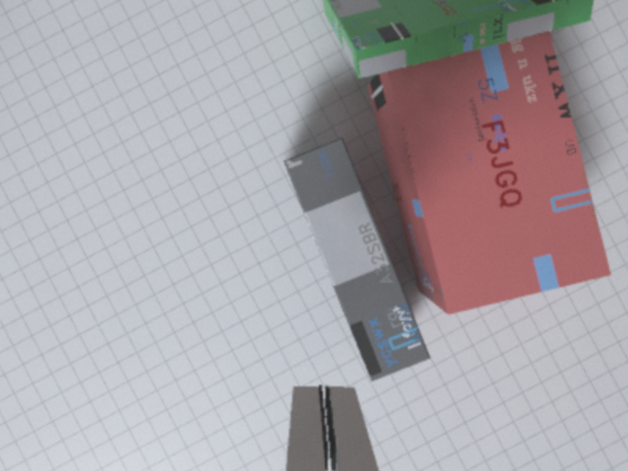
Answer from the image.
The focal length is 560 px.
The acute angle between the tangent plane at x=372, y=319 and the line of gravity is 90°.
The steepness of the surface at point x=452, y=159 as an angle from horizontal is 0°.
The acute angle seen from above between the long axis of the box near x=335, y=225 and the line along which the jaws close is 68°.
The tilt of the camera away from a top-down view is 6°.
